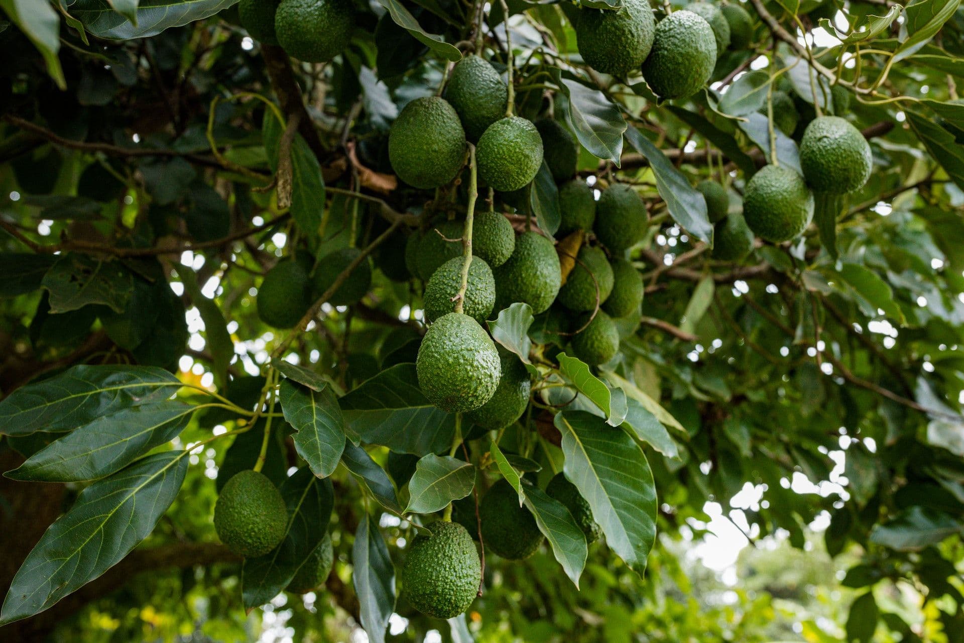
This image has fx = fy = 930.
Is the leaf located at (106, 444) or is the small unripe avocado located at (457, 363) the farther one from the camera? leaf
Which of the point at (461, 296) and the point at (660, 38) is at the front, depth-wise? point at (461, 296)
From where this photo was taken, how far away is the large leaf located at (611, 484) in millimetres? 820
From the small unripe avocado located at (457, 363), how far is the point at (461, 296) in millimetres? 65
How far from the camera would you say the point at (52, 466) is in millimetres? 765
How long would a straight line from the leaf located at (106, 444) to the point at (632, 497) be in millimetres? 461
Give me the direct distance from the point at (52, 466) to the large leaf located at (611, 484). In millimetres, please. 474
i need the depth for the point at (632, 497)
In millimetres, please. 812
